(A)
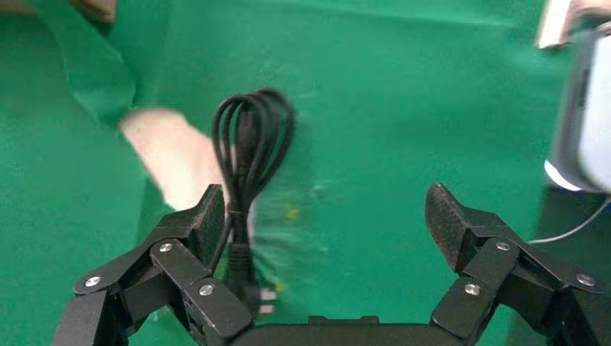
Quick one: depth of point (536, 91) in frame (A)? 264 mm
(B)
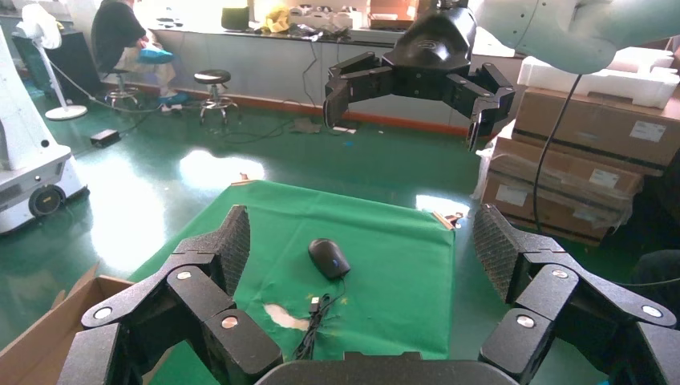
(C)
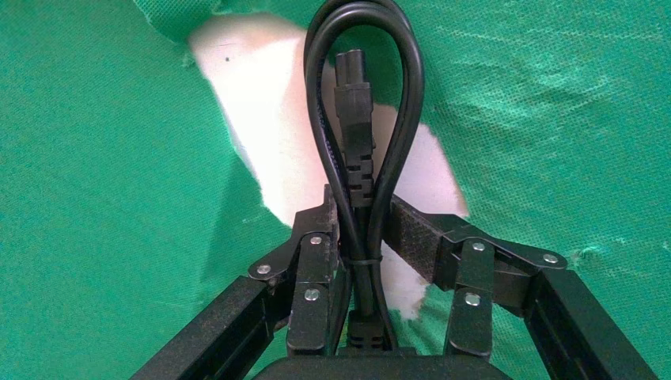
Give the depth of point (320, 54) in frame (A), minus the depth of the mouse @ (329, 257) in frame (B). -394 mm
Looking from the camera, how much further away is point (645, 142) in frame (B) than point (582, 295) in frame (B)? 1385 mm
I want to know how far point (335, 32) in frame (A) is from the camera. 282 mm
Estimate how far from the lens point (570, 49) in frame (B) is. 565 mm
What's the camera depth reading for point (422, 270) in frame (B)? 702 mm
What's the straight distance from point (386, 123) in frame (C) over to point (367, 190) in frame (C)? 29 mm
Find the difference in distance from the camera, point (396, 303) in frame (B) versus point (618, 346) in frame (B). 538 mm
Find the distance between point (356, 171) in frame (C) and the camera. 135 mm
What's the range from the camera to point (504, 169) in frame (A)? 269 mm
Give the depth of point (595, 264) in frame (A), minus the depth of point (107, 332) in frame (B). 182 mm
